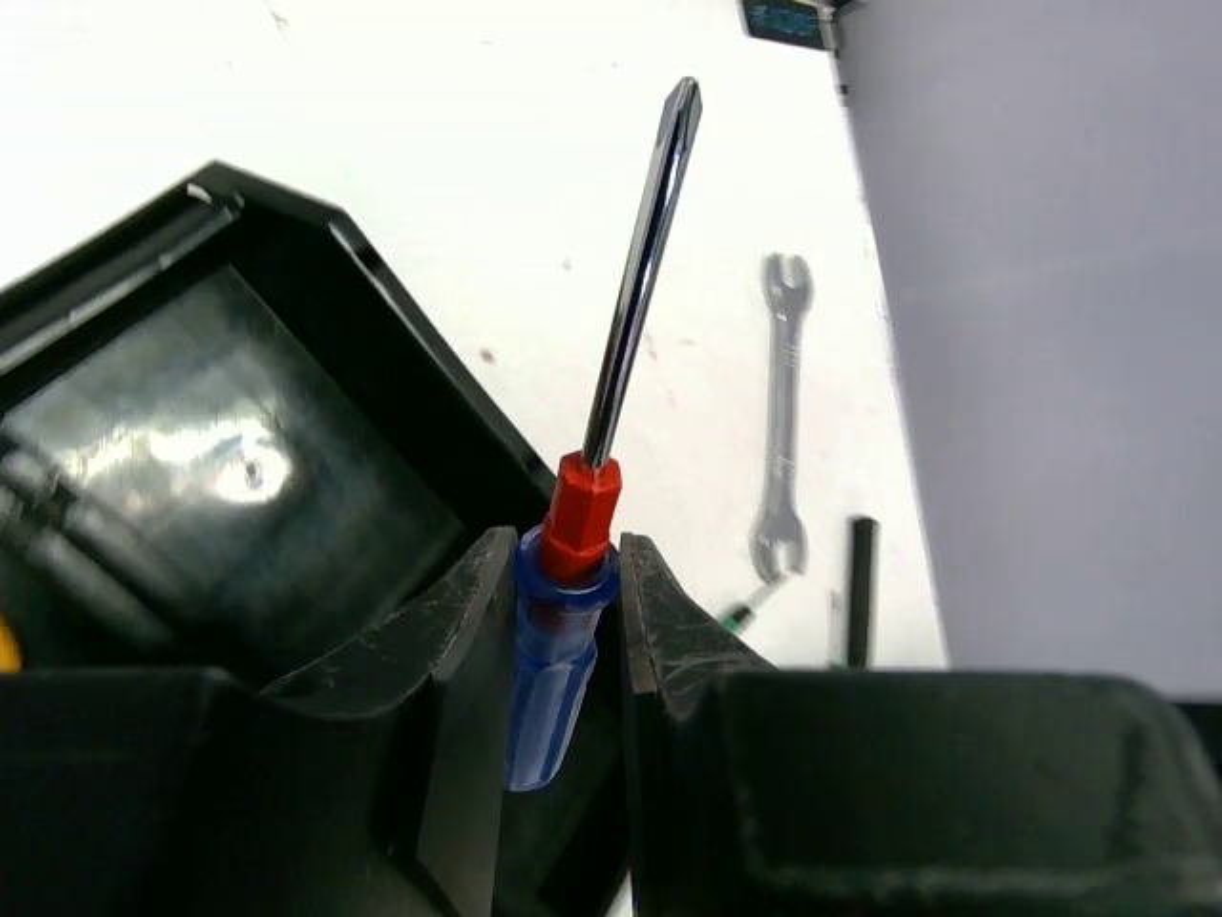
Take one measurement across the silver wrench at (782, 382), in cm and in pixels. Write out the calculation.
Actual size ≈ 22.0 cm
Edge pixels: (778, 580), (785, 259)
Apparent size = √((785 − 778)² + (580 − 259)²) = 321 px
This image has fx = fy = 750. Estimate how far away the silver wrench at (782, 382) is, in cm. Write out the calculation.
Distance from the camera = focal length × actual size ÷ apparent size = 750 × 22.0 ÷ 321 = 51.4 cm
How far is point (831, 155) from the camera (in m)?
0.573
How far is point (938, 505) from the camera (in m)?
0.688
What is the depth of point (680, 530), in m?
0.442
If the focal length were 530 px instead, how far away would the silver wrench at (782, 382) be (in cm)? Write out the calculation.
Distance from the camera = focal length × actual size ÷ apparent size = 530 × 22.0 ÷ 321 = 36.3 cm
